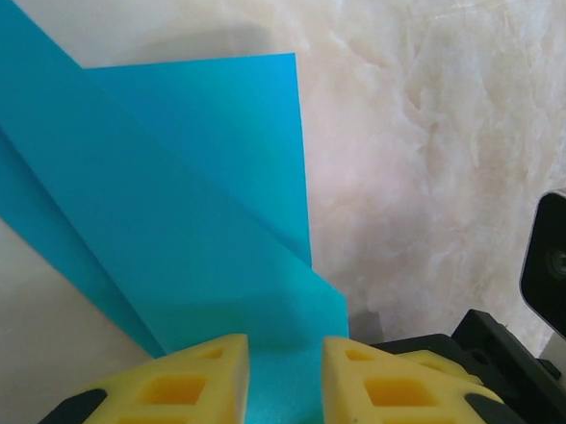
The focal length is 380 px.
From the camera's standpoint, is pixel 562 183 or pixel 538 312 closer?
pixel 538 312

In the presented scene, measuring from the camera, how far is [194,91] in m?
0.09

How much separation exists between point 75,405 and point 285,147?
71mm

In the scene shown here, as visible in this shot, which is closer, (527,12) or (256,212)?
(256,212)

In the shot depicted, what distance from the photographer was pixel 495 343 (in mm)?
120

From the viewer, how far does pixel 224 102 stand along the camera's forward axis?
9.2 cm

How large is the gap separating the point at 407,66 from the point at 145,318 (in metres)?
0.13

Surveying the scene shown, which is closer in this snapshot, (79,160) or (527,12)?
(79,160)

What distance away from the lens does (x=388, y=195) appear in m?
0.15

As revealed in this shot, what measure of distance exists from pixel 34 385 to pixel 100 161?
49 mm

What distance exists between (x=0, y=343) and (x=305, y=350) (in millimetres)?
68

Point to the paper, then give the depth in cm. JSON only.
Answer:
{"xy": [174, 202], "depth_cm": 8.0}

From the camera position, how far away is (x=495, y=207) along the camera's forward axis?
229 millimetres

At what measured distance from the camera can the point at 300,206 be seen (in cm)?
10.4

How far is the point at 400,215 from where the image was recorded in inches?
6.29

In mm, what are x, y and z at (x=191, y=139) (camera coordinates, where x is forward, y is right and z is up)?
(87, -21, 17)

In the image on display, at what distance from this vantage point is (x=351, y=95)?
0.420 ft

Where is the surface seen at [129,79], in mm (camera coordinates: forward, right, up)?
(78, -32, 28)
